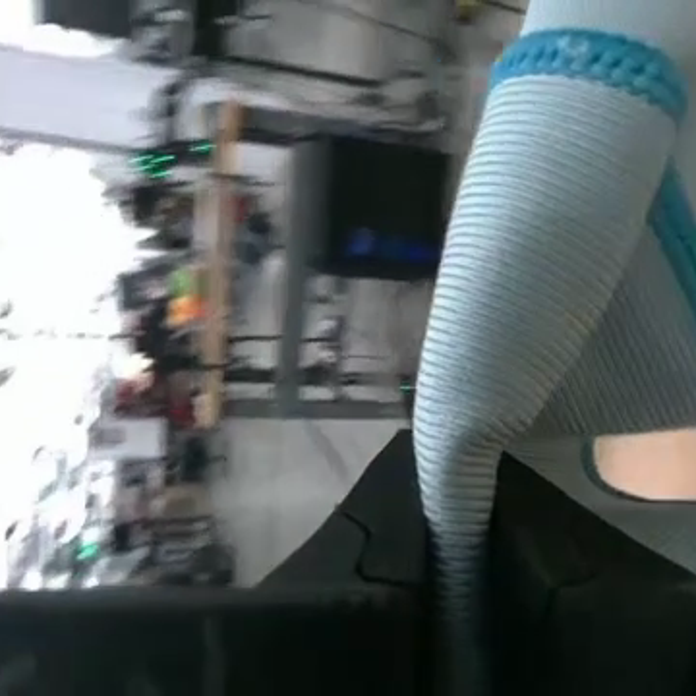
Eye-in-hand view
Q: Fingertips to the light blue towel at column 459, row 507, what's the distance? Report lengths in meters. Leave out the unit.
A: 0.029
